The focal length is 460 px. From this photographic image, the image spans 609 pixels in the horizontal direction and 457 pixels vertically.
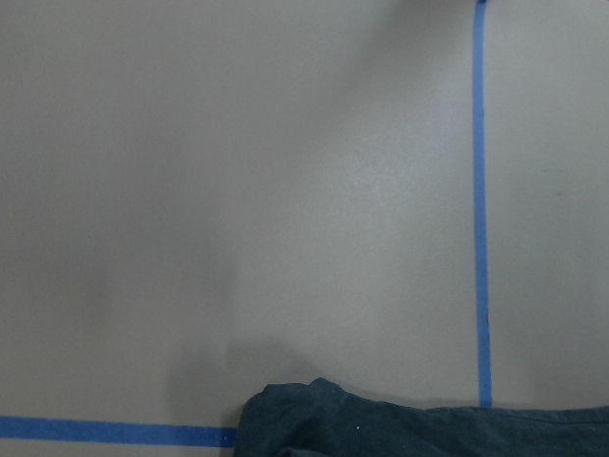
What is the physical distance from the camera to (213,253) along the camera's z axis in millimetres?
267

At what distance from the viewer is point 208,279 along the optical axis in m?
0.26

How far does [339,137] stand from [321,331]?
130mm

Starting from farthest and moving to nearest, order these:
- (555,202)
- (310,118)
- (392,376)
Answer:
(555,202)
(310,118)
(392,376)

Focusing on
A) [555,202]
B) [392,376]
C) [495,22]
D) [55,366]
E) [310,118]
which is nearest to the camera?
[55,366]

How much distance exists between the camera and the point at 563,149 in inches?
14.47

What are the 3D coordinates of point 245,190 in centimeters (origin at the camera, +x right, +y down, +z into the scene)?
(-3.6, -2.3, 28.3)

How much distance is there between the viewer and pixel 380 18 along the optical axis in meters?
0.35

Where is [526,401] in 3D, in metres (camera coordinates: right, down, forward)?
(0.148, 0.115, 0.302)

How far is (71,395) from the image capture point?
230 millimetres

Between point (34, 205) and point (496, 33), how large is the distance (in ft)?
1.19

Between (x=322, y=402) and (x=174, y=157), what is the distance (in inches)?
6.60

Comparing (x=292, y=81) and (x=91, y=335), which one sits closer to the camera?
(x=91, y=335)

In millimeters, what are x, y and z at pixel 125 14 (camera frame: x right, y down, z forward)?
(-113, -135, 290)

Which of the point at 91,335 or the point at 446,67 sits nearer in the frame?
the point at 91,335

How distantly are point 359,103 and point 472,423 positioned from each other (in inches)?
8.76

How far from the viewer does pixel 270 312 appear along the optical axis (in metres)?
0.27

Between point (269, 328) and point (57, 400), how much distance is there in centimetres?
11.3

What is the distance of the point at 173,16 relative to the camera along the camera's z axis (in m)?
0.30

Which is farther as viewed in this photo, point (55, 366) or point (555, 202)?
point (555, 202)

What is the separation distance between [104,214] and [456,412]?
24.0 cm

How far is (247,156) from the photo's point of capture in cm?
28.9

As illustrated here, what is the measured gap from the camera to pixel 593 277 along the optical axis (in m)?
0.34
